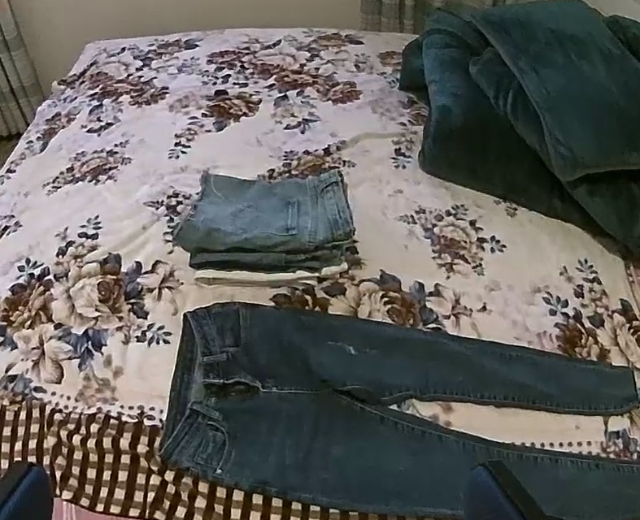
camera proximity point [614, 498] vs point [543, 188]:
Point [614, 498].
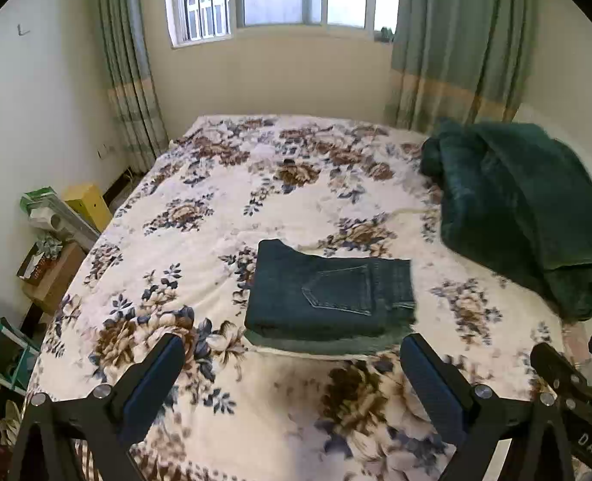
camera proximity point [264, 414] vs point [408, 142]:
Point [264, 414].
